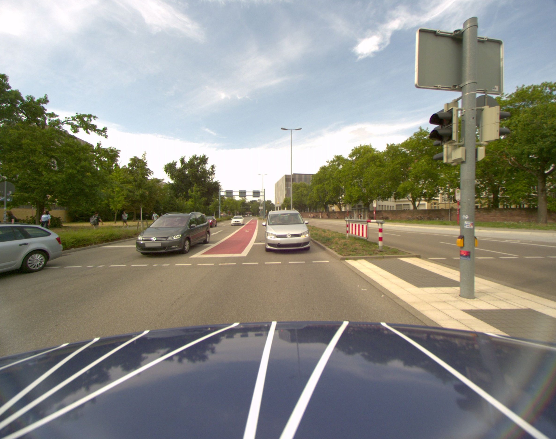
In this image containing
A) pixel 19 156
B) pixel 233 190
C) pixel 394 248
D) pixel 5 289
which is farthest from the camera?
pixel 233 190

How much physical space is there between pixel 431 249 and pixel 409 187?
109 feet

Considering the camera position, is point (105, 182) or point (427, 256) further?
point (105, 182)

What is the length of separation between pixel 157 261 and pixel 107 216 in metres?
39.8

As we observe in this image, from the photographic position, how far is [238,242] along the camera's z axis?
1266 centimetres

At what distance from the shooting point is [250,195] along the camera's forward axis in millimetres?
51872

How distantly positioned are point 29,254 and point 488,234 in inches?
932

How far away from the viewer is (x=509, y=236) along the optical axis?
44.8 feet

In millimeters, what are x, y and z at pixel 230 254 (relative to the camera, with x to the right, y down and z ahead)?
(-1998, 1449, 8907)

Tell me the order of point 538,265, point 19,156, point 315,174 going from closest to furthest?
point 538,265
point 19,156
point 315,174

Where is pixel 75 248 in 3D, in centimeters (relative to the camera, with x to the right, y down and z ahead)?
(-968, 138, 1000)

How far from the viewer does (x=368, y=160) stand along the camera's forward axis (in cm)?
5334

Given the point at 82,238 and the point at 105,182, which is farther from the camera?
the point at 105,182

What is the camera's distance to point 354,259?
6922 millimetres

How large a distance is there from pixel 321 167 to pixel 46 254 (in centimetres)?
6484

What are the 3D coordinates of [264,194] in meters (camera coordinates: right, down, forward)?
(-3.42, -6.18, 52.34)

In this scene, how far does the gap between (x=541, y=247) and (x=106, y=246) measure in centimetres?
2066

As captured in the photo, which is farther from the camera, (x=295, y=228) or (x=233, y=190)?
(x=233, y=190)

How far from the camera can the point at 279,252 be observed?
7.70 meters

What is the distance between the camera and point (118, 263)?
7579mm

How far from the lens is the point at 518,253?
7.81 m

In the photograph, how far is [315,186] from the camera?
196ft

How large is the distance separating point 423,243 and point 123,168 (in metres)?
42.2
